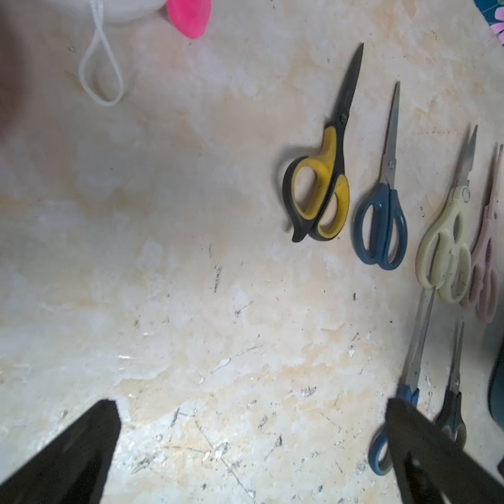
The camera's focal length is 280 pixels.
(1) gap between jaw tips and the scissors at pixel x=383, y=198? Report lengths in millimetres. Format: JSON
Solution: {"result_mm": 216}
